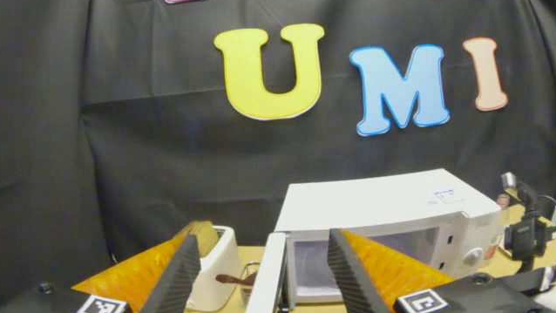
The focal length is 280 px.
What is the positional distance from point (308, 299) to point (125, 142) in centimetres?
74.3

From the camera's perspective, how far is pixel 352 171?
873 millimetres

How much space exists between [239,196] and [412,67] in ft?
2.471

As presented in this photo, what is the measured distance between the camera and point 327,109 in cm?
84.7

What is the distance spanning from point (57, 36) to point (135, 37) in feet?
0.956

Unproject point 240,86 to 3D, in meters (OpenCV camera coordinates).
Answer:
(-0.116, -0.241, 0.822)

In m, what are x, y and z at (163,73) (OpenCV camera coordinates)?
(-0.368, -0.292, 0.799)

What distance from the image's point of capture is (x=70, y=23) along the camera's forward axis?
657 mm

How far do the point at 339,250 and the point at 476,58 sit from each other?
1.093 meters

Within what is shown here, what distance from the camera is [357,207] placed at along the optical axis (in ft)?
1.812

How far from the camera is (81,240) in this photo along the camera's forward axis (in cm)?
70.7

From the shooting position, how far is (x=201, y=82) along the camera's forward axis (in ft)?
2.661

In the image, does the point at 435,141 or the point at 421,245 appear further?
the point at 435,141

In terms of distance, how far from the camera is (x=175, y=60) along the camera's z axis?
2.625 feet

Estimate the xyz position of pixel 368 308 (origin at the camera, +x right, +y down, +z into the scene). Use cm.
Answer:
(3.3, 6.3, 8.3)

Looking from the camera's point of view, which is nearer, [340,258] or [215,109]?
[340,258]

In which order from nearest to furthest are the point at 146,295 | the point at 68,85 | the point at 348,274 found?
the point at 146,295 → the point at 348,274 → the point at 68,85

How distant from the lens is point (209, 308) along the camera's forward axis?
546 mm

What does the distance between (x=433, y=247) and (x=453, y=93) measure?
0.665 meters

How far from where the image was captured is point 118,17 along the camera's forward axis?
772 millimetres

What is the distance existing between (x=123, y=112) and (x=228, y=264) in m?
0.616

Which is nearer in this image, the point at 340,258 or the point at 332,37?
the point at 340,258

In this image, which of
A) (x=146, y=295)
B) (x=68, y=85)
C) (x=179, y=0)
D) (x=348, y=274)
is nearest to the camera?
(x=146, y=295)
